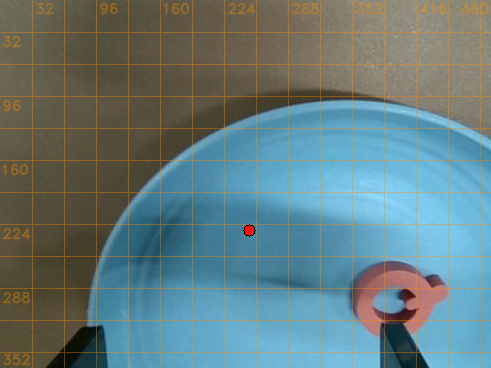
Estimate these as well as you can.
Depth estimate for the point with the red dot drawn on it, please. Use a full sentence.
The range from the camera to the point with the red dot drawn on it is 19.1 centimeters.

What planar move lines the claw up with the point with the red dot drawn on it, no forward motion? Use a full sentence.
To point right at the point with the red dot drawn on it, I need to shift 0.1 centimeters right and 2.8 centimeters up.

